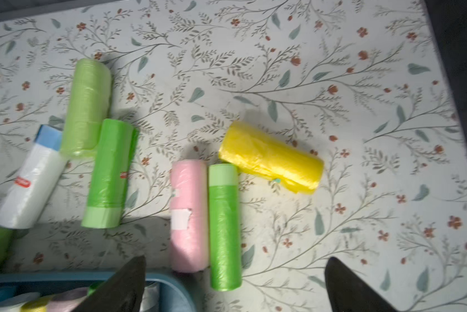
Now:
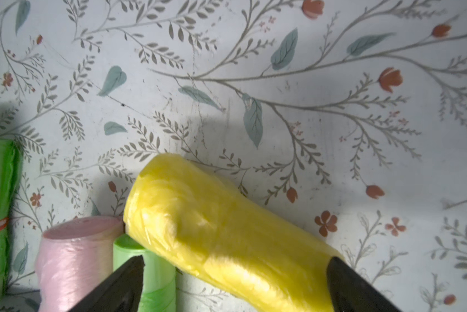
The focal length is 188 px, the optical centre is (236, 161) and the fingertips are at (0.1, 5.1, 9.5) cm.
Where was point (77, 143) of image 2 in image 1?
[174, 127]
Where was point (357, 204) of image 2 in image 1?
[326, 145]
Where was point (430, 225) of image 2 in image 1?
[359, 151]
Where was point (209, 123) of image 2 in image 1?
[250, 112]
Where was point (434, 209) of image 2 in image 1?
[359, 143]
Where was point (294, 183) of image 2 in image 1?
[295, 138]
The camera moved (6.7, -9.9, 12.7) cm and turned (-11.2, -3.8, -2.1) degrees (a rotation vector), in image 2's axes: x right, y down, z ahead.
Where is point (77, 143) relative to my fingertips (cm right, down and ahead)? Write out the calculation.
Same point in image 1: (174, 127)
Lens distortion: small
Without the rotation = (174, 127) rotated by (11.2, 3.8, 2.1) degrees = (186, 86)
Shift in x = 186 - 77 = 109 px
Pixels from centre = 186 - 236 = -50 px
Depth = (focal length * move right - pixels from centre * move ahead) / shift = (188 * 6.7 - (-50) * 12.7) / 109 = (1259.6 - (-635)) / 109 = 1894.6 / 109 = 17.4 cm
Right of the camera ≈ -14.8 cm
Down from the camera ≈ -1.5 cm
Offset = (right, down, depth) - fingertips = (-14.8, -1.5, 17.4) - (0.1, 5.1, 9.5) = (-14.9, -6.6, 7.9) cm
If I closed now, would that point be between the fingertips? no
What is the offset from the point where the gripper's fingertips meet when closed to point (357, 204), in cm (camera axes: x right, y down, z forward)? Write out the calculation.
Same point in image 1: (326, 145)
Lens distortion: small
Without the rotation = (326, 145) rotated by (11.2, 3.8, 2.1) degrees = (347, 109)
Shift in y = 109 - 204 = -95 px
Pixels from centre = 109 - 161 = -52 px
Depth = (focal length * move down - pixels from centre * move ahead) / shift = (188 * (-9.9) - (-52) * 12.7) / (-95) = (-1861.2 - (-660.4)) / (-95) = -1200.8 / (-95) = 12.6 cm
Right of the camera ≈ 8.1 cm
Down from the camera ≈ 2.7 cm
Offset = (right, down, depth) - fingertips = (8.1, 2.7, 12.6) - (0.1, 5.1, 9.5) = (8.0, -2.4, 3.1) cm
If I closed now, would that point be between the fingertips? no
